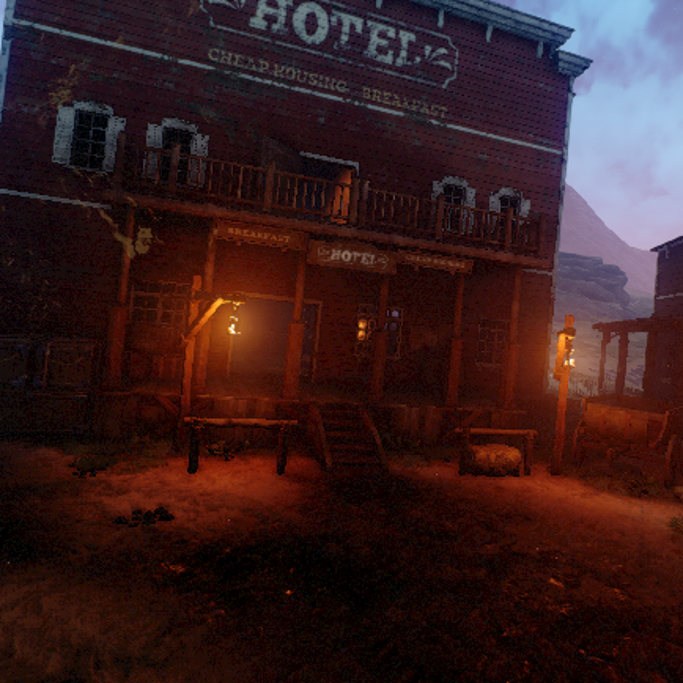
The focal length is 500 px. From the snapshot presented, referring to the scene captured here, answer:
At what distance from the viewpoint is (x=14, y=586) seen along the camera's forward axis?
494 centimetres

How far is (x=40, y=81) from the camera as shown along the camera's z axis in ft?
38.3

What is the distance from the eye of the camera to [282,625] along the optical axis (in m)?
4.75

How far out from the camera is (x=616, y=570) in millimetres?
6553

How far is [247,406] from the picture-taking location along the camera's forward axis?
10.8 m

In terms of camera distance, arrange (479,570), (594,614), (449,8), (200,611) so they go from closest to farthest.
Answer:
(200,611) → (594,614) → (479,570) → (449,8)

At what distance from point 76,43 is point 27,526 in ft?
37.0

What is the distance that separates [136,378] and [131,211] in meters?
3.87

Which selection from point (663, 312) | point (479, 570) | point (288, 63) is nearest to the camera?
point (479, 570)

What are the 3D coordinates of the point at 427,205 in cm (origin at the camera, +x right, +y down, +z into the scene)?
(257, -411, 1483)

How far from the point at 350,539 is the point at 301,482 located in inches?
86.5

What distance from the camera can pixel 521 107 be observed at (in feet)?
51.1

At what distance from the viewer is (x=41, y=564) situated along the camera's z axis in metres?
5.39

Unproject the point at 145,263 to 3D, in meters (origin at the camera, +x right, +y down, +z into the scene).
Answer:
(-4.95, -2.00, 12.67)

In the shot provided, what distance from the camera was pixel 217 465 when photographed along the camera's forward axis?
926 cm

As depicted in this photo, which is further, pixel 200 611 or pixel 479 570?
pixel 479 570

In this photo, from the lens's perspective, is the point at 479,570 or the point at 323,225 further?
the point at 323,225

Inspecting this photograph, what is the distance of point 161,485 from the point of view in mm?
7948

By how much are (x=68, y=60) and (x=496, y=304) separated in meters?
13.4

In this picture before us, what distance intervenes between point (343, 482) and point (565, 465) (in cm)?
558

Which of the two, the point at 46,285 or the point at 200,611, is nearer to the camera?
the point at 200,611

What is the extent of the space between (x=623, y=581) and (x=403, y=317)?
948 cm

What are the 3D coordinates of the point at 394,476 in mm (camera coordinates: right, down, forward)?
(993, 2501, 9648)
